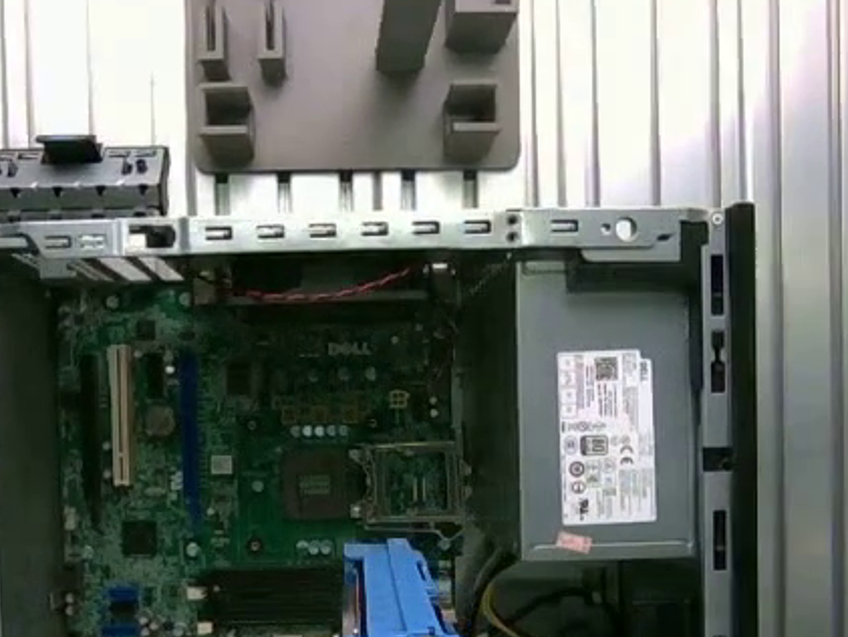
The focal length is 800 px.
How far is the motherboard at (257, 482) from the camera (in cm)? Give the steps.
Actual span ≈ 24.6 cm
Endpoints: (63, 482), (462, 482)
Span in the image = 462 − 63 = 399 px
Distance = focal length × actual span / span in the image = 800 × 24.6 / 399 = 49.3 cm
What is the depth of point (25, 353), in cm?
43.2
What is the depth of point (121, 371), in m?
0.478
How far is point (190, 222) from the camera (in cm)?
33.7
